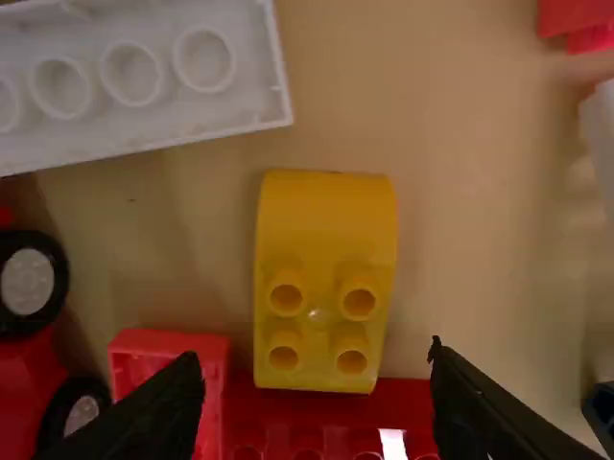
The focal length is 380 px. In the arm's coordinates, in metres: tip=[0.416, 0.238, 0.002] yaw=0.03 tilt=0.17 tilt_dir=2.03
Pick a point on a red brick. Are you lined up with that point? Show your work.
Red brick: pixel (298, 413)
Where the gripper would land: (317, 365)
Offset right in the image ≈ -0.006 m
Offset up in the image ≈ -0.020 m
Image right, in the arm's axes = (cos(yaw), sin(yaw)) = (cos(0.03), sin(0.03)) = (1.000, 0.030)
Image up, in the arm's axes = (-sin(yaw), cos(yaw)) = (-0.030, 1.000)
Move = offset right × image right + offset up × image up = -0.006 × (1.000, 0.030) + (-0.020) × (-0.030, 1.000) = (-0.005, -0.020) m
New position = tip + move = (0.416, 0.238) + (-0.005, -0.020) = (0.411, 0.218) m
Distance to move = √((-0.005)² + (-0.020)²) = 0.021 m
Lined up (within 0.02 m)? 0.021 ≥ 0.02, so no
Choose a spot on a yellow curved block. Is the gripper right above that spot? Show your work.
Yellow curved block: pixel (326, 225)
Where the gripper would land: (317, 365)
Offset right in the image ≈ 0.002 m
Offset up in the image ≈ 0.037 m
Image right, in the arm's axes = (cos(yaw), sin(yaw)) = (cos(0.03), sin(0.03)) = (1.000, 0.030)
Image up, in the arm's axes = (-sin(yaw), cos(yaw)) = (-0.030, 1.000)
Move = offset right × image right + offset up × image up = 0.002 × (1.000, 0.030) + 0.037 × (-0.030, 1.000) = (0.001, 0.037) m
New position = tip + move = (0.416, 0.238) + (0.001, 0.037) = (0.417, 0.275) m
Distance to move = √(0.001² + 0.037²) = 0.037 m
Lined up (within 0.02 m)? 0.037 ≥ 0.02, so no
